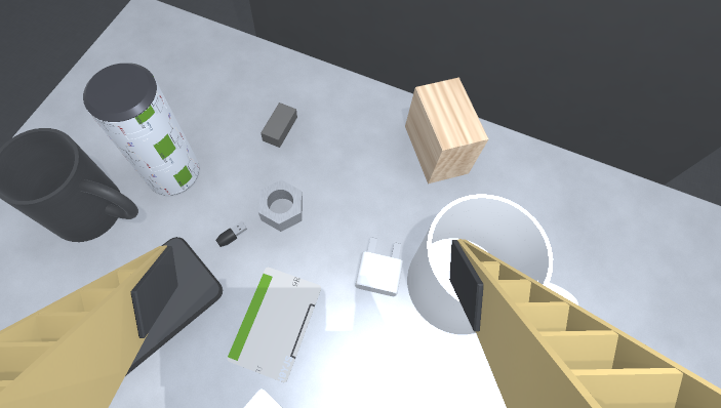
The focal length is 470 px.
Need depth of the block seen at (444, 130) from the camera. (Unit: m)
0.41 m
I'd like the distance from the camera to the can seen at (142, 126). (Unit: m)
0.34 m
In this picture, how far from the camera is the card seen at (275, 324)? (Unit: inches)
16 in
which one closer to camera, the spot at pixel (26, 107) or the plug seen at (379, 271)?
the plug seen at (379, 271)
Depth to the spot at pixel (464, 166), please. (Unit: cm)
45 cm
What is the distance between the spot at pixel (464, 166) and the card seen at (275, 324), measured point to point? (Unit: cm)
23 cm
